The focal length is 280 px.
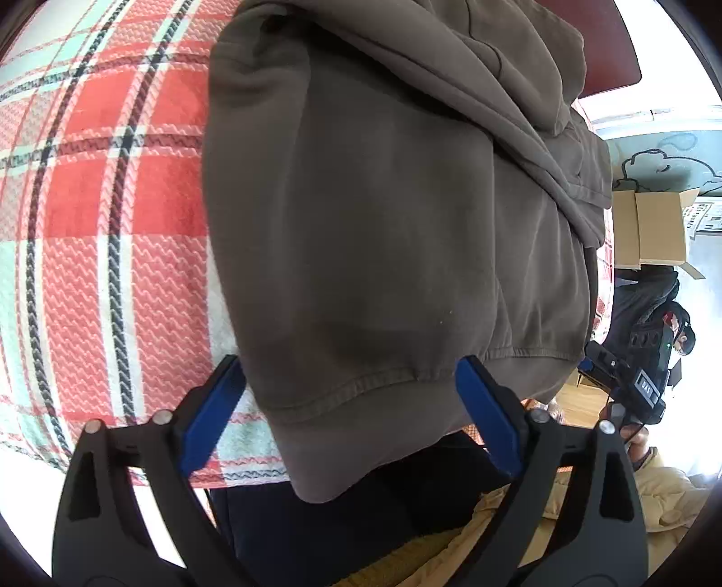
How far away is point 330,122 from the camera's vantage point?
0.12 metres

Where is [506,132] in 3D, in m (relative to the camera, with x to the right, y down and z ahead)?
(0.105, -0.110, 0.147)

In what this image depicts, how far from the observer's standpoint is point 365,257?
13.1 centimetres

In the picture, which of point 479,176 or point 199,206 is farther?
point 479,176

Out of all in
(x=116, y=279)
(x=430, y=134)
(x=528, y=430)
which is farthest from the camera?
(x=430, y=134)

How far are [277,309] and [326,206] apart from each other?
5.2 centimetres

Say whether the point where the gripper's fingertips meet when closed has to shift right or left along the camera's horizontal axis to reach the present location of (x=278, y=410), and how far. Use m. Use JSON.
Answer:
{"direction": "left", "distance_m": 0.033}

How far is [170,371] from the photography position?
0.11 metres

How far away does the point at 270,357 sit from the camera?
0.11 meters

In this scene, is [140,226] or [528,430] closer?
[528,430]

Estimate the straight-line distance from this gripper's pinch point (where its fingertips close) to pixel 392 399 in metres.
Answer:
0.03

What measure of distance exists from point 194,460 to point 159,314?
74 millimetres

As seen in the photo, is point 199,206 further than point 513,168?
No

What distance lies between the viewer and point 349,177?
12.5 cm

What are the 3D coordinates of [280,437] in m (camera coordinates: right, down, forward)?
(-0.036, 0.070, 0.116)

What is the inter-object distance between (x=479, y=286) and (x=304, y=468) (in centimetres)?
14.0

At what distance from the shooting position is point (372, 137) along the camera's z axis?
0.13 m

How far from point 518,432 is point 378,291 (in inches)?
3.50

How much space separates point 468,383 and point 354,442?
7.0 cm

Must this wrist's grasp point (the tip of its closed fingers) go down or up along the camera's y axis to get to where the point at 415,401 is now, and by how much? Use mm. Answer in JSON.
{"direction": "down", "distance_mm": 28}

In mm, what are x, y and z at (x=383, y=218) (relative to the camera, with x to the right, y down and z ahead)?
(14, -36, 134)

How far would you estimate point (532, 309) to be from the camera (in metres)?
0.21

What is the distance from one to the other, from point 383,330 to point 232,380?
0.07 metres

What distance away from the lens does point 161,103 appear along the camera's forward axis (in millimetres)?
88

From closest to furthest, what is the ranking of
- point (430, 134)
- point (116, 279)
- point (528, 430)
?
point (528, 430) → point (116, 279) → point (430, 134)

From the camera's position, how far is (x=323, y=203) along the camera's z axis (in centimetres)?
12.3

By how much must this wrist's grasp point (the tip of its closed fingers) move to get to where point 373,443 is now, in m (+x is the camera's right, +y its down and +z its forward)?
(0.011, 0.051, 0.009)
